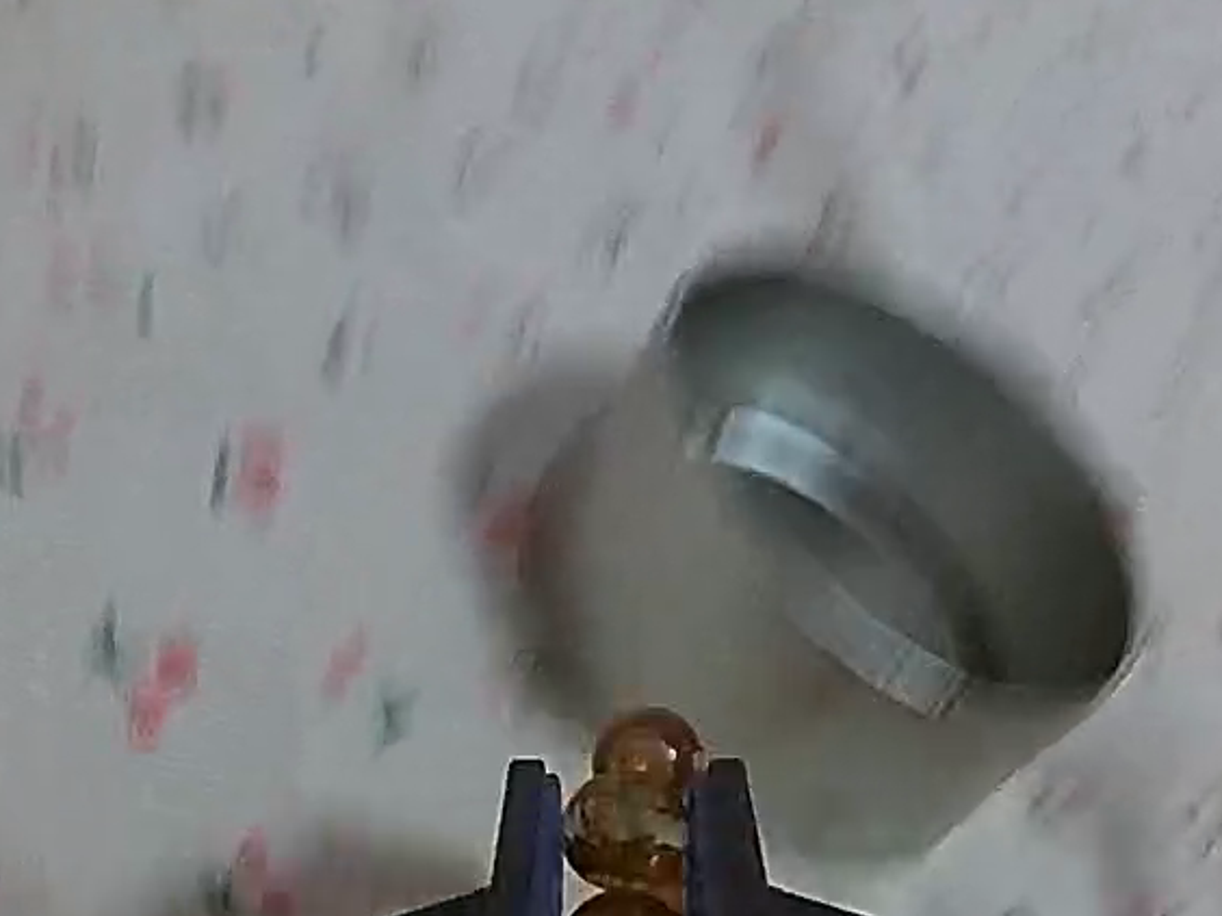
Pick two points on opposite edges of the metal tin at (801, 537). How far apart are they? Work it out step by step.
Actual size: about 8.1 cm
Opposite edges: (619, 393), (1052, 735)
Apparent size = sqrt((1052 - 619)^2 + (735 - 393)^2) = 552 px
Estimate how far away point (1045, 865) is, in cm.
23.5
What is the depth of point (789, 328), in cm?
24.4
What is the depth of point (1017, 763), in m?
0.193
